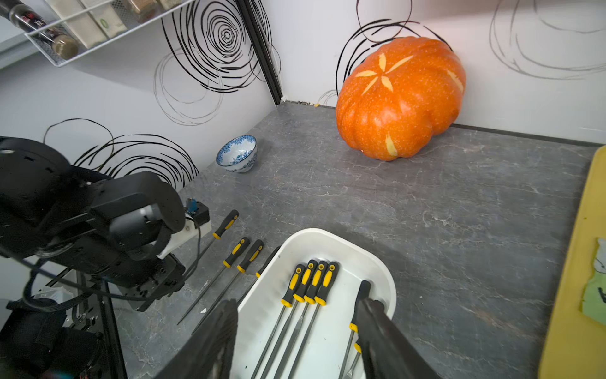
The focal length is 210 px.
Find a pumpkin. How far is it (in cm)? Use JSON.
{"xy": [401, 96], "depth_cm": 34.8}
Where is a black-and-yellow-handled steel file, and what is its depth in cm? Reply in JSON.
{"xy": [234, 213], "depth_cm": 46.3}
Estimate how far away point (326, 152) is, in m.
0.533
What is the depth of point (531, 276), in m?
0.259
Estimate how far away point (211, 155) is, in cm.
73.6
